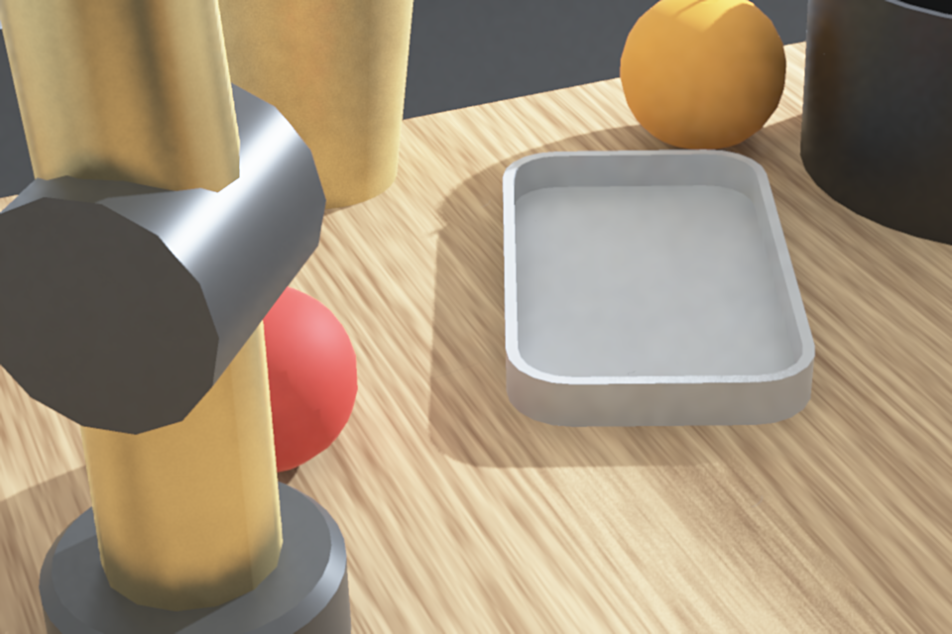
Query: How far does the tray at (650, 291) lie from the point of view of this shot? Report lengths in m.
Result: 0.700 meters
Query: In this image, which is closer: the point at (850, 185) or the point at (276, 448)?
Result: the point at (276, 448)
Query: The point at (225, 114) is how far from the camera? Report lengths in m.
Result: 0.444 meters
